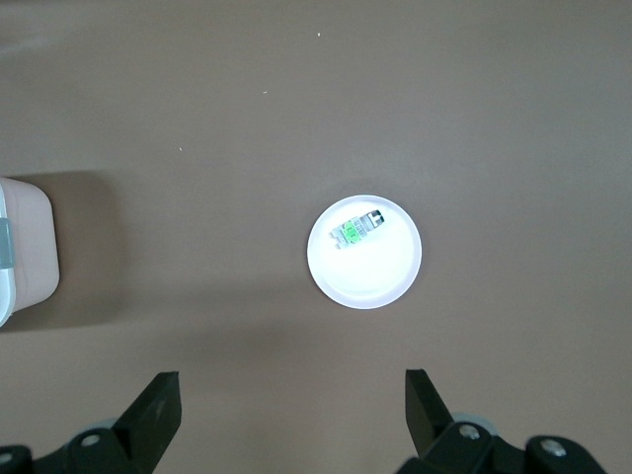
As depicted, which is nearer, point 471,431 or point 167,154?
point 471,431

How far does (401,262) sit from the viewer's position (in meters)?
0.627

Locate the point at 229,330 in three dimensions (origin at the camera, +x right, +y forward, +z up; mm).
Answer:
(-148, 638, -153)

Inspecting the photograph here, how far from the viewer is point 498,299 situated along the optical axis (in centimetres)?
63.7

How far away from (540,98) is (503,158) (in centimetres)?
11.6

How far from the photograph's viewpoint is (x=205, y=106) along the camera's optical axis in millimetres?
622

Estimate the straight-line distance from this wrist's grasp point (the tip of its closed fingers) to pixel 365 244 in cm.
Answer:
47.7

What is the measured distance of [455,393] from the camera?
64.3 centimetres

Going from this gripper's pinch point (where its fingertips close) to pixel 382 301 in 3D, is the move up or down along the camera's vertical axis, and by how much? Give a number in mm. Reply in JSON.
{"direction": "down", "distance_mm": 43}

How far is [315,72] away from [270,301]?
0.383 metres

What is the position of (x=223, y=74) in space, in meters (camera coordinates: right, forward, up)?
(-0.154, 0.620, 0.268)

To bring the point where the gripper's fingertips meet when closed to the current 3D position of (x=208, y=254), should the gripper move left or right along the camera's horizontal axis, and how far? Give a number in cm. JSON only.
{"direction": "left", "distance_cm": 17.0}

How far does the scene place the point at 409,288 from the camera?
0.635 meters

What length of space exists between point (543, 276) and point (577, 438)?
11.33 inches

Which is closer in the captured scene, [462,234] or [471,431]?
[471,431]

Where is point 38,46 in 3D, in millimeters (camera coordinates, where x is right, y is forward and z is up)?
(-457, 618, 313)

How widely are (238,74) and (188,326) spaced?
424mm

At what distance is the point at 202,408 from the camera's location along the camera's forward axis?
2.113 ft

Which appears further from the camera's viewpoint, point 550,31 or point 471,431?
point 550,31

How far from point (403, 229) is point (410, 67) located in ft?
0.868

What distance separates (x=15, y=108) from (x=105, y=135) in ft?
0.503

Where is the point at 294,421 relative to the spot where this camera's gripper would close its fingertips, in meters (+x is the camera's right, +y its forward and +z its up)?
(-0.029, 0.481, -0.250)

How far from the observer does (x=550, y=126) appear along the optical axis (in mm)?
624

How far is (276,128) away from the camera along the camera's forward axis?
62.4 centimetres

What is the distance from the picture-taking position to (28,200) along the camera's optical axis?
559 mm
